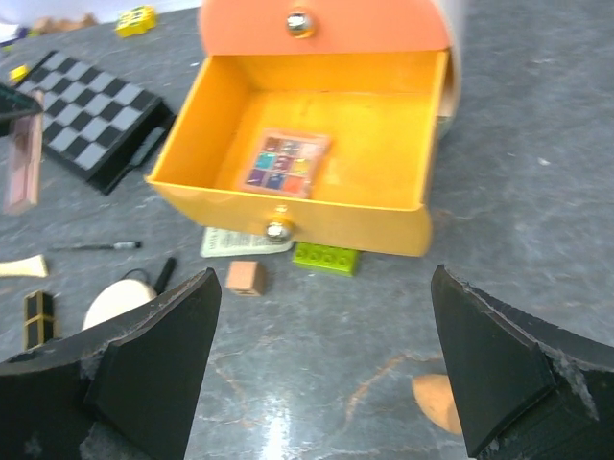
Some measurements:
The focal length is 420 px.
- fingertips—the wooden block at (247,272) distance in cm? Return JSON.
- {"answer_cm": 29.8}
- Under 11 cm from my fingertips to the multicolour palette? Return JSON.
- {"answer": false}
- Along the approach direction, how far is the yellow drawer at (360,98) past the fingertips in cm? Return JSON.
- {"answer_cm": 28.0}
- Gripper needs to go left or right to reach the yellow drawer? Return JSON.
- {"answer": "right"}
